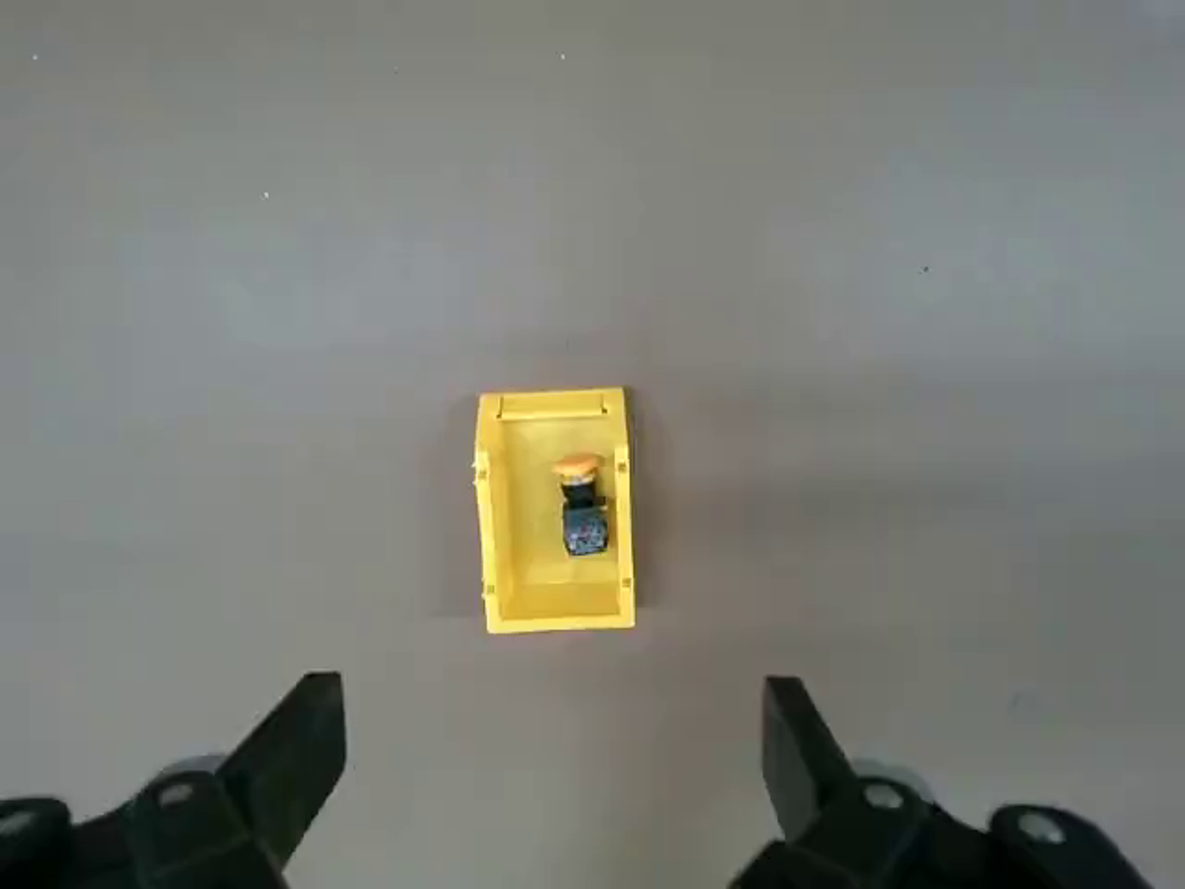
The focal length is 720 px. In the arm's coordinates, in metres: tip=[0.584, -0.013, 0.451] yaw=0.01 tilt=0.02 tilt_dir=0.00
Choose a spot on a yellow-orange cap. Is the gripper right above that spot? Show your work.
Yellow-orange cap: at (576, 465)
Where the gripper would land: (581, 447)
Gap right in the image: about -0.004 m
Gap up in the image: about -0.013 m
Image right, in the arm's axes = (cos(yaw), sin(yaw)) = (cos(0.01), sin(0.01)) = (1.000, 0.010)
Image up, in the arm's axes = (-sin(yaw), cos(yaw)) = (-0.010, 1.000)
Move = gap right * image right + gap up * image up = -0.004 * (1.000, 0.010) + (-0.013) * (-0.010, 1.000) = (-0.004, -0.013) m
Goal = tip + move = (0.584, -0.013) + (-0.004, -0.013) = (0.580, -0.026) m
Length of the move = sqrt((-0.004)^2 + (-0.013)^2) = 0.014 m
Lined up (within 0.02 m)? 0.014 < 0.02, so yes
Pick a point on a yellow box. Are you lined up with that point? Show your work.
Yellow box: at (493, 528)
Where the gripper would land: (581, 447)
Gap right in the image: about -0.067 m
Gap up in the image: about -0.054 m
Image right, in the arm's axes = (cos(yaw), sin(yaw)) = (cos(0.01), sin(0.01)) = (1.000, 0.010)
Image up, in the arm's axes = (-sin(yaw), cos(yaw)) = (-0.010, 1.000)
Move = gap right * image right + gap up * image up = -0.067 * (1.000, 0.010) + (-0.054) * (-0.010, 1.000) = (-0.066, -0.055) m
Goal = tip + move = (0.584, -0.013) + (-0.066, -0.055) = (0.518, -0.068) m
Length of the move = sqrt((-0.066)^2 + (-0.055)^2) = 0.086 m
Lined up (within 0.02 m)? 0.086 >= 0.02, so no
